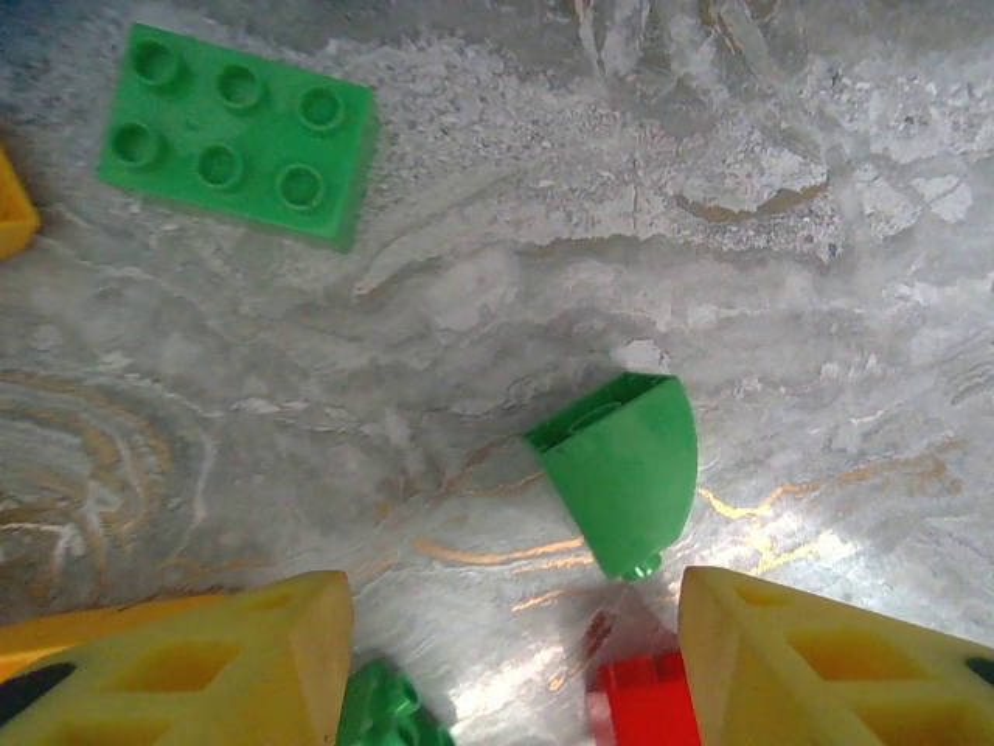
Using screen coordinates where y increases downward, is the dy needed to move a cursor from the small green plastic brick seen at column 219, row 128 to the small green lego seen at column 384, row 714 negative or positive? Answer: Positive
If a tool must reach the small green lego seen at column 384, row 714 from the side not facing the small green plastic brick seen at column 219, row 128, is that right or left, from the camera's view? Answer: Right
Sliding a ruler held flat across the picture from its bottom edge upward, which of the small green plastic brick seen at column 219, row 128 or the small green lego seen at column 384, row 714 does the ruler reach first? Answer: The small green lego
Which way would a fan aimed from the small green lego seen at column 384, row 714 at the small green plastic brick seen at column 219, row 128 push the air, right or left as seen by the camera? Answer: Left
